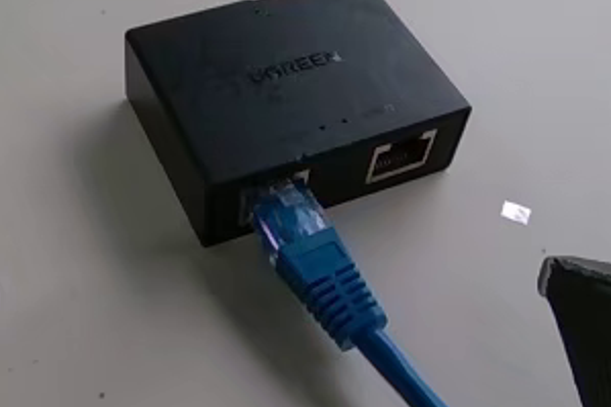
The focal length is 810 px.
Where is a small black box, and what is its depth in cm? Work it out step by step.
Location: (307, 82)
Edges: (151, 143), (427, 54)
Size in the image = √((427 - 151)² + (143 - 54)²) = 290 px
Real size ≈ 5.8 cm
Depth = focal length × real size / size in the image = 810 × 5.8 / 290 = 16.2 cm
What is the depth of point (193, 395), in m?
0.133
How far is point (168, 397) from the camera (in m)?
0.133
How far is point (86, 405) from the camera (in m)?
0.130
